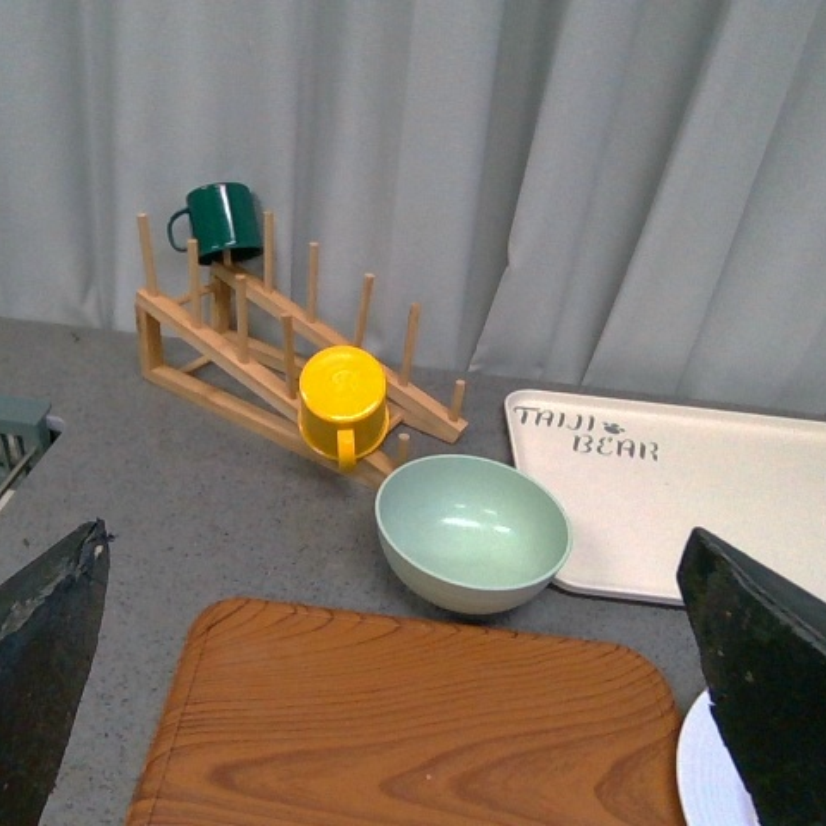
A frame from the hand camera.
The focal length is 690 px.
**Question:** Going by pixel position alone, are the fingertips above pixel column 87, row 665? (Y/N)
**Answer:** Y

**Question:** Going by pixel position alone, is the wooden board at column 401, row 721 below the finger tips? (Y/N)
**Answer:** Y

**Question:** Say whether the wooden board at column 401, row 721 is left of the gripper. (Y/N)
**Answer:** N

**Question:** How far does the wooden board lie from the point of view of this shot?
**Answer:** around 396 mm

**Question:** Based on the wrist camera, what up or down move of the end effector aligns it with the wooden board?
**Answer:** 281 mm down

